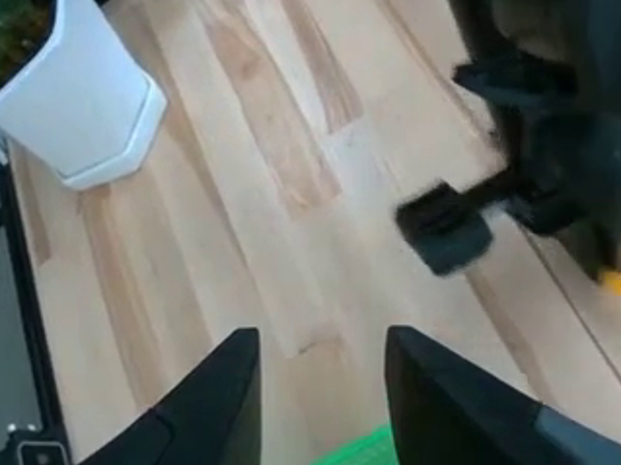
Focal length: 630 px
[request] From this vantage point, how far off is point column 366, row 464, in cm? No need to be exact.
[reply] approximately 37 cm
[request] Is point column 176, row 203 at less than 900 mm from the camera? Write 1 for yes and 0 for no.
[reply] 1
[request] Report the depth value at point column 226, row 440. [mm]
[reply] approximately 66 mm
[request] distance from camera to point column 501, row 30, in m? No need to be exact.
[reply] approximately 0.26 m
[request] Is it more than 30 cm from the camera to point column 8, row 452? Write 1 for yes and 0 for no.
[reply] 1
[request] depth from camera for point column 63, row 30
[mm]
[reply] approximately 428 mm
